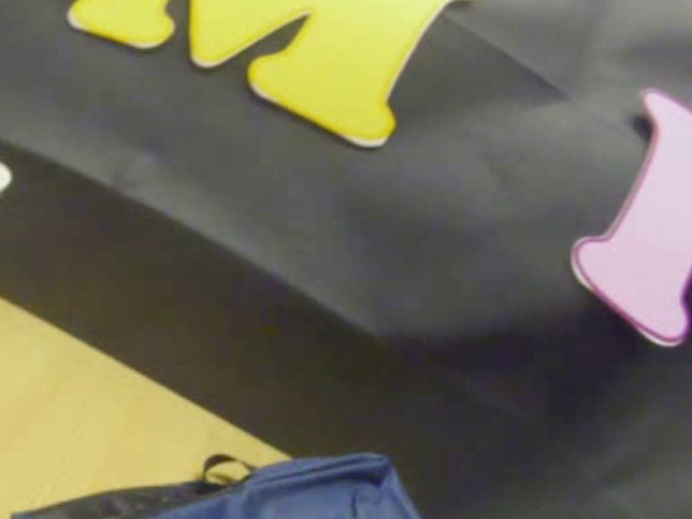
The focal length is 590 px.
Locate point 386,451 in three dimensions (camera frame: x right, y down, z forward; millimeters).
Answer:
(52, 233, 635)

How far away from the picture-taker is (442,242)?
588mm

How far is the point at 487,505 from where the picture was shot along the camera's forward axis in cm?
64.4

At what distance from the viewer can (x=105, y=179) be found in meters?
0.567

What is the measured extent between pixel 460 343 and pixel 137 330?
13.22 inches

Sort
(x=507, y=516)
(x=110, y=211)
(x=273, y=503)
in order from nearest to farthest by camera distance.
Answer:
(x=273, y=503) < (x=110, y=211) < (x=507, y=516)

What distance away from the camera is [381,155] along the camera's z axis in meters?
0.588

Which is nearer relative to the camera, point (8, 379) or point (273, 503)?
point (273, 503)

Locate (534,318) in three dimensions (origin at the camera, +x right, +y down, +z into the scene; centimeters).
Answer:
(19.5, 5.0, 59.4)

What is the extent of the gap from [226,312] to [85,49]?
0.356 metres

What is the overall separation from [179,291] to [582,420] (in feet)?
1.530

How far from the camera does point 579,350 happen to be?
602 mm

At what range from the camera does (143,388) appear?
1.896 feet

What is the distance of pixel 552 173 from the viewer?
592 millimetres

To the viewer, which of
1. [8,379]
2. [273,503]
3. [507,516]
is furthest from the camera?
[507,516]

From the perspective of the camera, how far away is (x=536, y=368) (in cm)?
60.6

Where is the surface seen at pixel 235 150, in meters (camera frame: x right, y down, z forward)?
(-0.099, -0.124, 0.580)

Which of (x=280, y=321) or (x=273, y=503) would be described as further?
(x=280, y=321)

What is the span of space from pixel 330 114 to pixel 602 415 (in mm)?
447

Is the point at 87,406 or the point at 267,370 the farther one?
the point at 267,370

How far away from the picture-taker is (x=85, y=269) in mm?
581

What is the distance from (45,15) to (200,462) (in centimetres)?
57.2

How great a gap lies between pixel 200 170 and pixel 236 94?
0.324 ft
